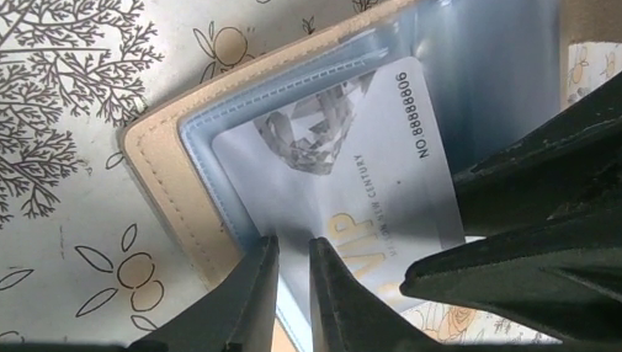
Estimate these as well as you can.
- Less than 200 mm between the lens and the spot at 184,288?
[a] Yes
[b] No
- a
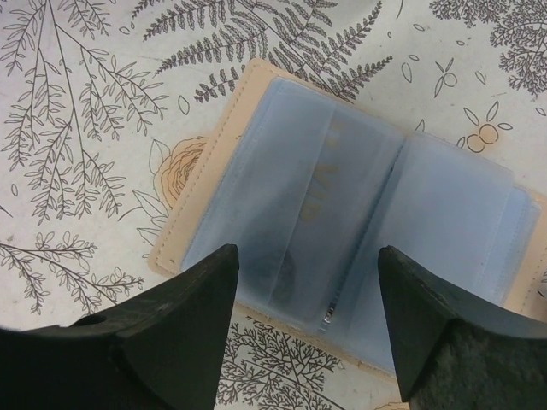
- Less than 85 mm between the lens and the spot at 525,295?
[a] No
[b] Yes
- a
